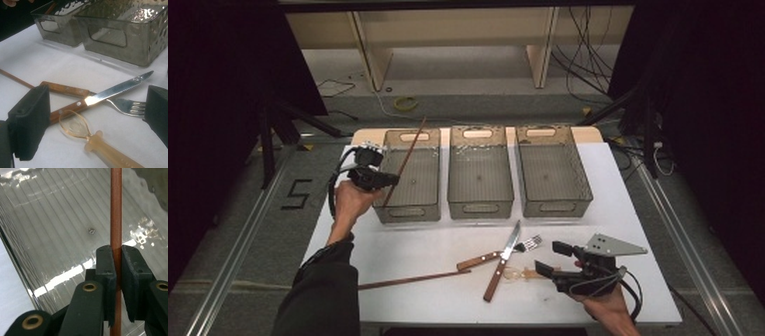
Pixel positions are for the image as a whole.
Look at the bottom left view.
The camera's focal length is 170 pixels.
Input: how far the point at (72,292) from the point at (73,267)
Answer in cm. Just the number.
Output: 3
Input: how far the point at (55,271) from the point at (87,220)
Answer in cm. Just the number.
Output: 7
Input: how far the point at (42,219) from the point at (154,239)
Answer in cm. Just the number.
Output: 14
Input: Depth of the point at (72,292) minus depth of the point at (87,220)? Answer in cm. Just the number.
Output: -3
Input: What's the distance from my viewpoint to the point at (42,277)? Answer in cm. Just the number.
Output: 19
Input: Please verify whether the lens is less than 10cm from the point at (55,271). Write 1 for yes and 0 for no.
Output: 0
